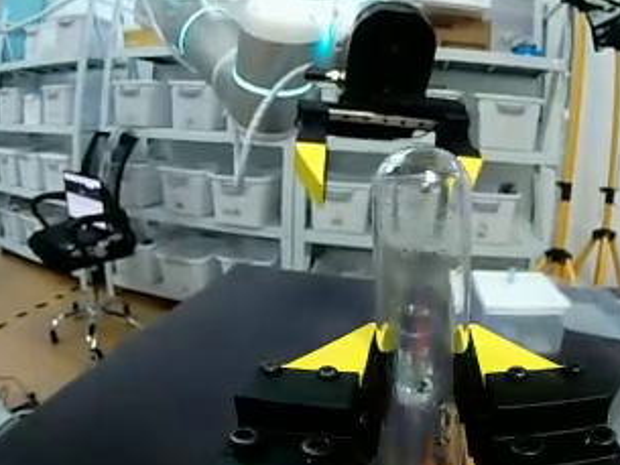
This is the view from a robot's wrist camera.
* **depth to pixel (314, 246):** 2.18 metres.
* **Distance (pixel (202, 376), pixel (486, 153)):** 1.59 metres.
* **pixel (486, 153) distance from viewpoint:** 1.67 metres.
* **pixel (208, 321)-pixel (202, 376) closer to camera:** Pixel (202, 376).
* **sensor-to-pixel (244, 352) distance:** 0.48 metres.
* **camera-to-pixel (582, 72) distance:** 1.37 metres.
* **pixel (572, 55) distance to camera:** 1.39 metres.
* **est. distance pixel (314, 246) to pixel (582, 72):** 1.50 metres.
